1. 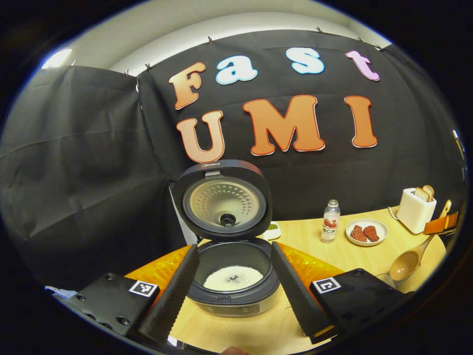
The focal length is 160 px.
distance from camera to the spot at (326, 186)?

69.6 cm

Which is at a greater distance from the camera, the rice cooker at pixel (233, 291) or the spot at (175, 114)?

the spot at (175, 114)

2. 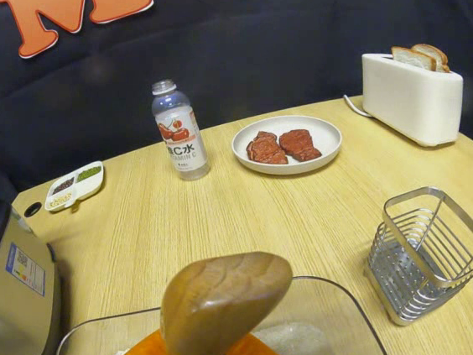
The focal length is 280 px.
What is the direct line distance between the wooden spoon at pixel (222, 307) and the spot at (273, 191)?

35.3 cm

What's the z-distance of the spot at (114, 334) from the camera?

23.1 cm

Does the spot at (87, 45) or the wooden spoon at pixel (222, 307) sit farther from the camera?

the spot at (87, 45)

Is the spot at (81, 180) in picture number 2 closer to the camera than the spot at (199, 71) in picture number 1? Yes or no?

yes

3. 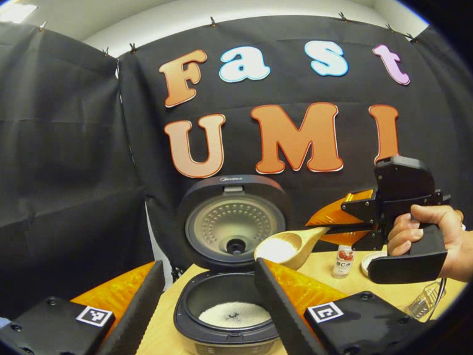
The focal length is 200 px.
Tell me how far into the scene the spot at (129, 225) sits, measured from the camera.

85.5 cm

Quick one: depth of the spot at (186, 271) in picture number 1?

9.9 cm

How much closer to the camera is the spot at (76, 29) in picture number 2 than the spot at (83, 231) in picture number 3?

9.6 cm

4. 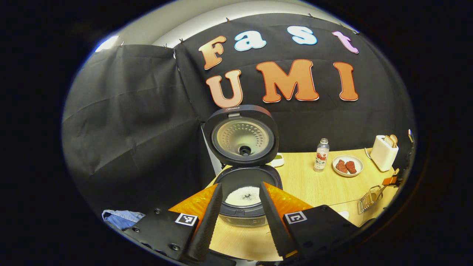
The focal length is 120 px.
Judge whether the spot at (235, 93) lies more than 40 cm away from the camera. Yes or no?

yes

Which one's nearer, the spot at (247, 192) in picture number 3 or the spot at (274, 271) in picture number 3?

the spot at (274, 271) in picture number 3

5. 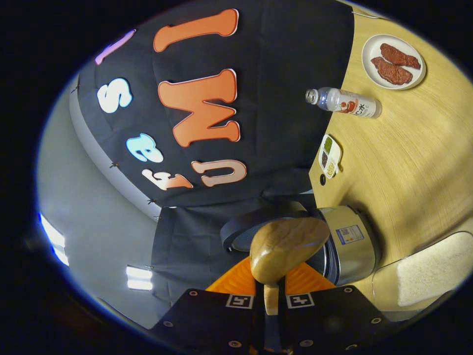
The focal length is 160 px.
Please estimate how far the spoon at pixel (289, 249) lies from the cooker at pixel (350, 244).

30.1 cm

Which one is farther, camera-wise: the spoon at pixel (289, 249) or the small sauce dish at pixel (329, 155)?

the small sauce dish

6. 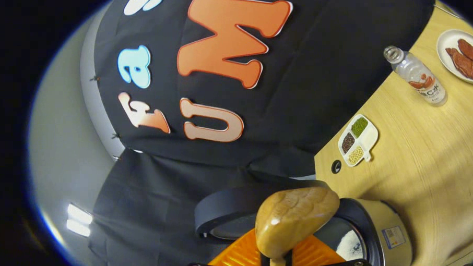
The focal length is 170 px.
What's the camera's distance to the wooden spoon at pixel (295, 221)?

7.1 cm

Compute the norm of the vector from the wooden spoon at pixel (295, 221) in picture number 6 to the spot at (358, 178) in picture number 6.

49.1 cm

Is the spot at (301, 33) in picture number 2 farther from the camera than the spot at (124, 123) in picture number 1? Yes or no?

no

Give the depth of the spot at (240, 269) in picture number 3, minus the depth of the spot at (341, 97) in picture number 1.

-12.9 cm

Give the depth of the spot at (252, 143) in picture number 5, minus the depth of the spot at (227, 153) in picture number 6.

-22.6 cm

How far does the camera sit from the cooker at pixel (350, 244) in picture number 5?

25.1 cm

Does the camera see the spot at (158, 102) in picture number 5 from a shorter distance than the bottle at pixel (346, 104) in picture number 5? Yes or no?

no

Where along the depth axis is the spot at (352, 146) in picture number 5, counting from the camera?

41.4 cm

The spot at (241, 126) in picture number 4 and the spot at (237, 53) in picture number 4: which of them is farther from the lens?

the spot at (237, 53) in picture number 4

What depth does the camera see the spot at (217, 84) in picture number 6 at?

59.4 cm

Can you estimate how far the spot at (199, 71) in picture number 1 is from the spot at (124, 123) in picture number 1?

58.6 cm

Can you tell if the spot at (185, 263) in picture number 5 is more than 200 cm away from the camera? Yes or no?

no

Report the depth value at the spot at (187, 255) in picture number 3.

40.1 cm

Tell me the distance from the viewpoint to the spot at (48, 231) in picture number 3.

41.2 cm

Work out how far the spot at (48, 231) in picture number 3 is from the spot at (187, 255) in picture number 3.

51.0 cm

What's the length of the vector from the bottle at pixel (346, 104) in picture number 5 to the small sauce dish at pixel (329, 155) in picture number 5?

37.0 cm

